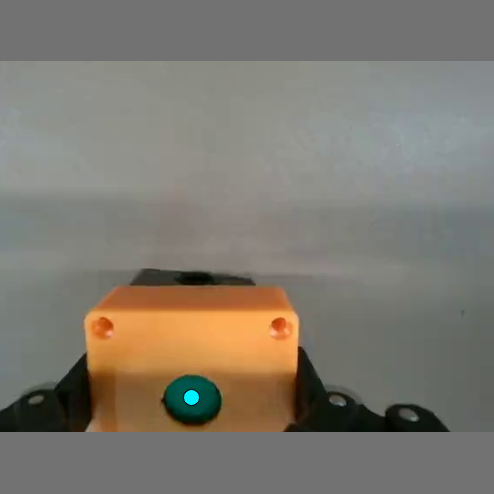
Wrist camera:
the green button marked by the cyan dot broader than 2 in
no
